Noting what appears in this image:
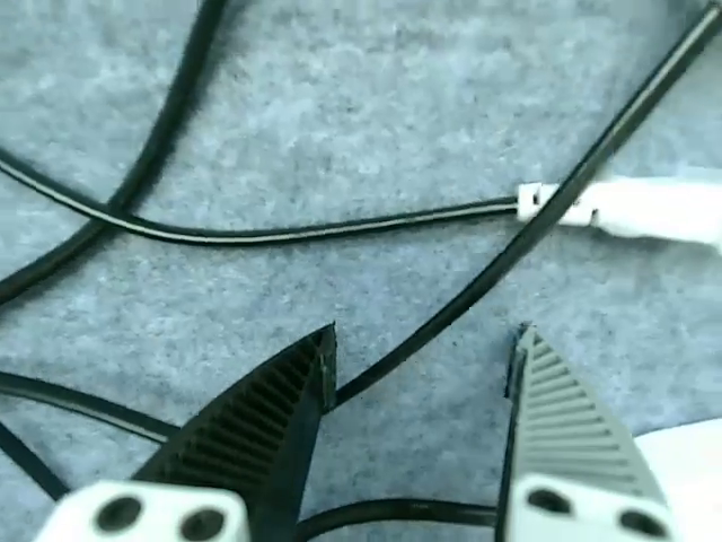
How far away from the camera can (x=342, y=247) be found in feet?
0.380

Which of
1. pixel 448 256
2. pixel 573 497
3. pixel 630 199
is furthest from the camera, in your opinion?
pixel 448 256

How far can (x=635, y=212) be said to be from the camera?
0.095 metres

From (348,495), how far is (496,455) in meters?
0.044

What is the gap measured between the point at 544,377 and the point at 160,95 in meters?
0.096

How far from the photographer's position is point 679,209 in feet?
0.301

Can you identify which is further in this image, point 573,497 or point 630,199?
point 630,199

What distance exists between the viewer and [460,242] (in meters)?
0.115

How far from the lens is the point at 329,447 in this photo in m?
0.141

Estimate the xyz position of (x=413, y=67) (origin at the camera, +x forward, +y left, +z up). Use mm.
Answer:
(99, -10, 40)

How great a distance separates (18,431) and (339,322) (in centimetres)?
9.7

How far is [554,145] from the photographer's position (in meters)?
0.105

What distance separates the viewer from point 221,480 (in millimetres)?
82

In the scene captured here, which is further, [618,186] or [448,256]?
[448,256]

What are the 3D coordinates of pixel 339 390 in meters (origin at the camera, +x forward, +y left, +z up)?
(0.132, 0.006, -0.031)

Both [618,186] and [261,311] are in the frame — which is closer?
[618,186]

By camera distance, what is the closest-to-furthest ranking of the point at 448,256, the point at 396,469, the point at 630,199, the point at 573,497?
the point at 573,497 → the point at 630,199 → the point at 448,256 → the point at 396,469

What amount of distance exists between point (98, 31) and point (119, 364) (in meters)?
0.079

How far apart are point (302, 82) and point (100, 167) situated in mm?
47

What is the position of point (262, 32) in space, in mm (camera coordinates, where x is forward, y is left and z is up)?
(97, 19, 45)

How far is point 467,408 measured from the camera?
0.136 metres

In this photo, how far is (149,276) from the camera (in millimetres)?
120

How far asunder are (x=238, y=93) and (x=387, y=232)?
4.2cm
